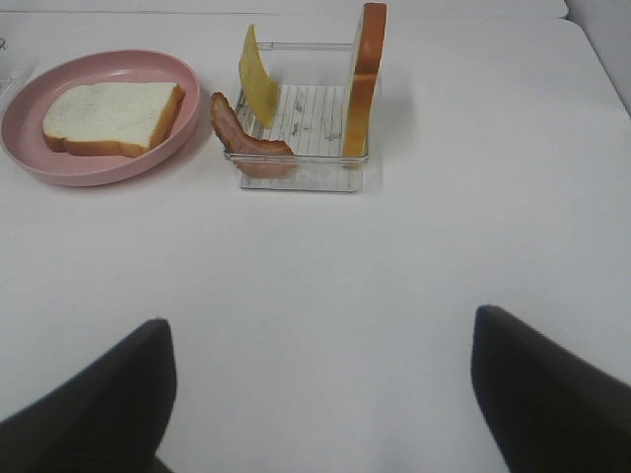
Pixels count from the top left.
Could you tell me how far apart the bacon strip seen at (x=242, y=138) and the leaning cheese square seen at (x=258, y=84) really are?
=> 10.4 centimetres
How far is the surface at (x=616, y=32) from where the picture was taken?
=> 56.9 centimetres
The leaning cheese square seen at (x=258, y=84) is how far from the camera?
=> 52.8 centimetres
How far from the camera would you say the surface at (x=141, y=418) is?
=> 9.8 centimetres
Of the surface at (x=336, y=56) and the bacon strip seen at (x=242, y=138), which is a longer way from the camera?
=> the surface at (x=336, y=56)
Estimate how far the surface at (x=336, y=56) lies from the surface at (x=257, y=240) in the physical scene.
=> 24.9 centimetres
